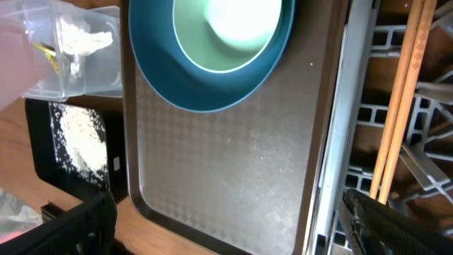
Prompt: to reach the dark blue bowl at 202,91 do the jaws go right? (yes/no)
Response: No.

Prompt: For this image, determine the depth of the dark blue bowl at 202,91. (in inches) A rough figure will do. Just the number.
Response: 11

